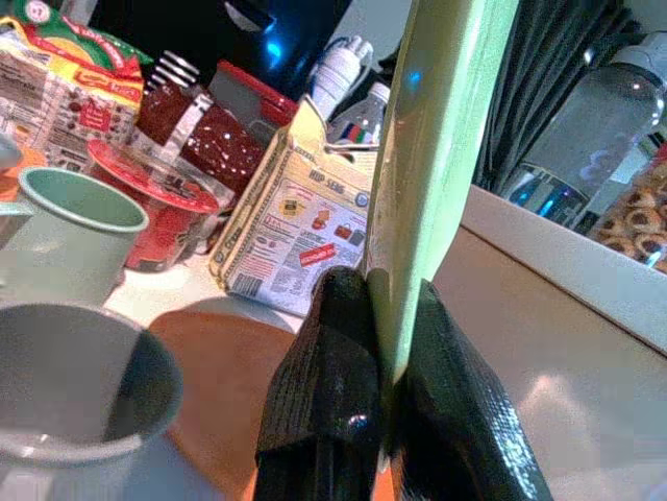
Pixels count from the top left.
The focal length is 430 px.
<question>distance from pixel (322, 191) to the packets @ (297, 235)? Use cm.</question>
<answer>about 5 cm</answer>
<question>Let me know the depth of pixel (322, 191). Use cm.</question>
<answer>about 44 cm</answer>
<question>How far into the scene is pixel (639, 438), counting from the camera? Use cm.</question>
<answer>about 24 cm</answer>
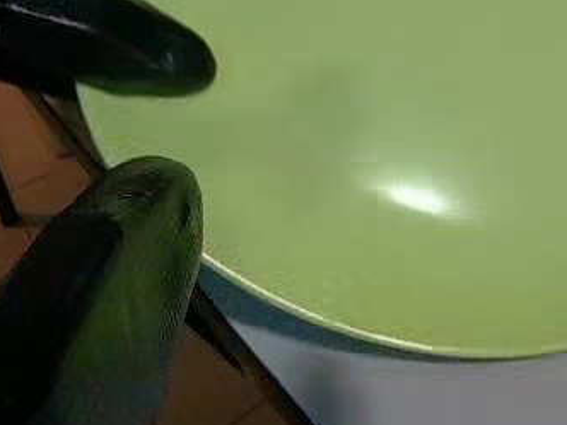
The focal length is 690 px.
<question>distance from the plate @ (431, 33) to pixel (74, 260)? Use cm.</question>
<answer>about 19 cm</answer>
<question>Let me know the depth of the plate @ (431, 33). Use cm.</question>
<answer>about 23 cm</answer>
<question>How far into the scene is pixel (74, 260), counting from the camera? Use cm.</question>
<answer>about 7 cm</answer>
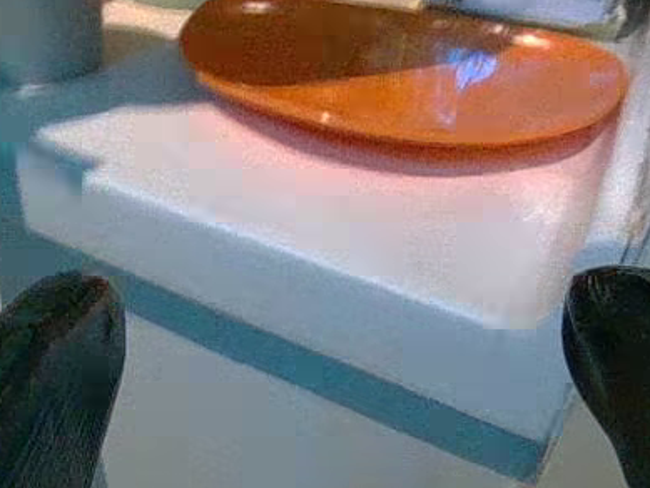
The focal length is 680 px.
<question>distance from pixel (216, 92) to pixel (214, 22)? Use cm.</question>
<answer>about 11 cm</answer>
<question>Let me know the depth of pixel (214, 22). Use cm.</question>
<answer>about 37 cm</answer>
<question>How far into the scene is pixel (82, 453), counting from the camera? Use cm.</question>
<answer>about 8 cm</answer>
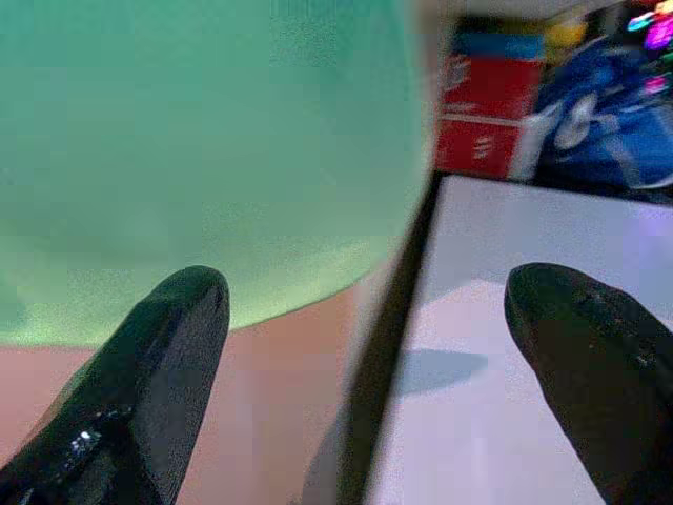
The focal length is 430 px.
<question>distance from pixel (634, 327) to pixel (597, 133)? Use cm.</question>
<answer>about 84 cm</answer>
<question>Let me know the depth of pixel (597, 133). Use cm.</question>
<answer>about 76 cm</answer>
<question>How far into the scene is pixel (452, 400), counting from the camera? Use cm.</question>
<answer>about 28 cm</answer>
